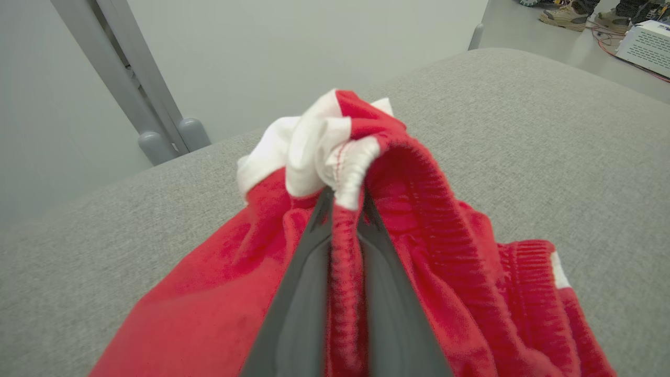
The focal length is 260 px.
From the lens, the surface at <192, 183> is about 0.203 metres away.
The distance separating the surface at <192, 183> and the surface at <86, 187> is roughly 0.405 metres.
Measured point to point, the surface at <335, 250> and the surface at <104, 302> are 0.147 metres apart.
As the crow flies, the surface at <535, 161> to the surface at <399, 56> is 0.597 metres.
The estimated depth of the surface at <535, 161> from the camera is 0.206 metres.
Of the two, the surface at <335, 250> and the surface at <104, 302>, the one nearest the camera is the surface at <335, 250>.
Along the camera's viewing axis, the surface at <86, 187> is 0.438 metres out.
